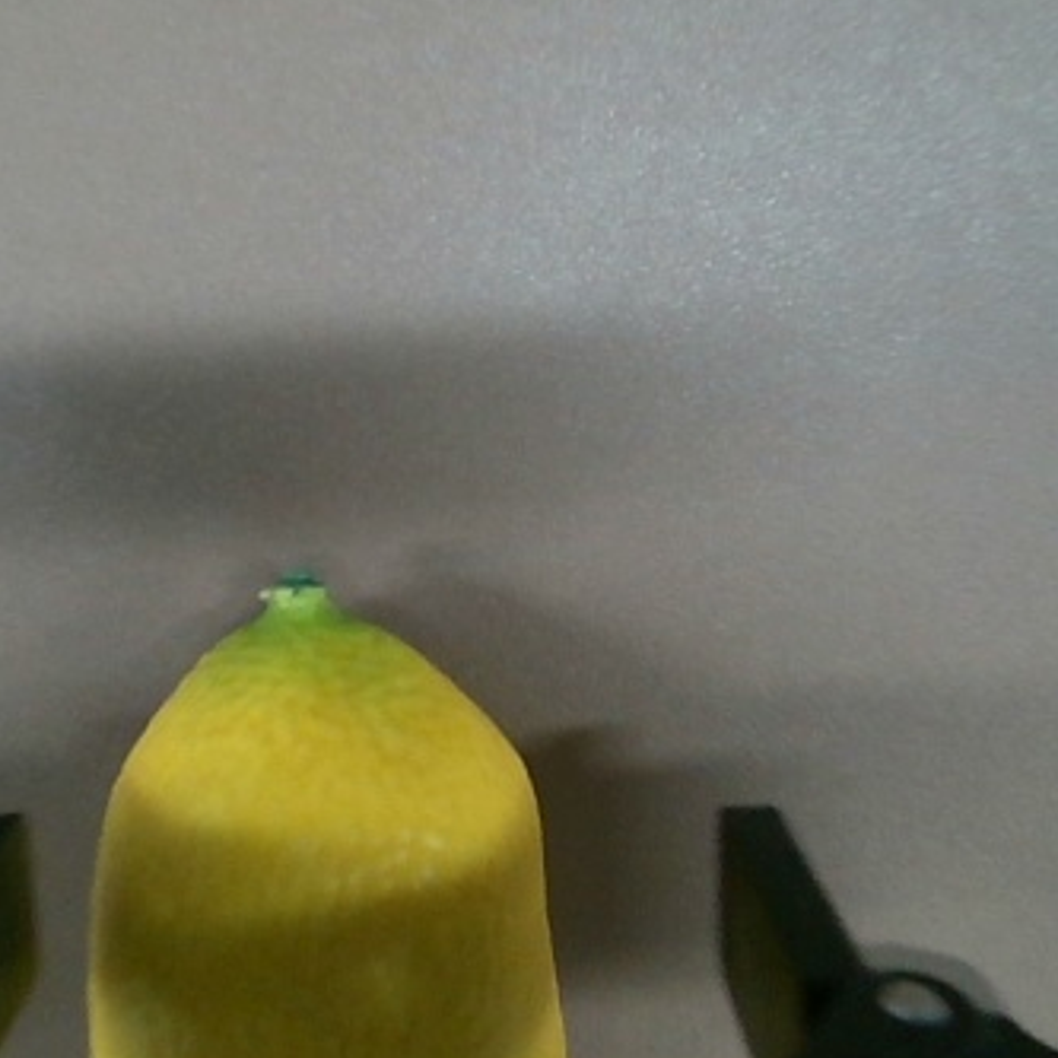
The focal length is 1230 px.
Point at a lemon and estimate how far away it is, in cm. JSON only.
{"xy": [319, 922], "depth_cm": 13.2}
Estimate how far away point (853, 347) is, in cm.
17.3
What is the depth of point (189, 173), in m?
0.175
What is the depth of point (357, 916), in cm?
13.3
